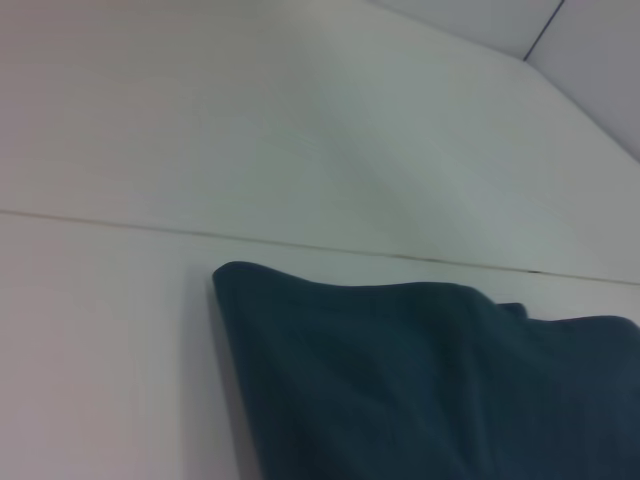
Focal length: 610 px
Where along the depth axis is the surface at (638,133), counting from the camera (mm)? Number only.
951
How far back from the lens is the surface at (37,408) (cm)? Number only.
23.5
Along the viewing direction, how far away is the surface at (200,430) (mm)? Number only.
257
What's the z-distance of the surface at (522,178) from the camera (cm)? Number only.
65.8
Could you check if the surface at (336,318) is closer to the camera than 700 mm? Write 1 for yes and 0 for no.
1
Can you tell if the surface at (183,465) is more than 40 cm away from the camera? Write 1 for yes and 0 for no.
0
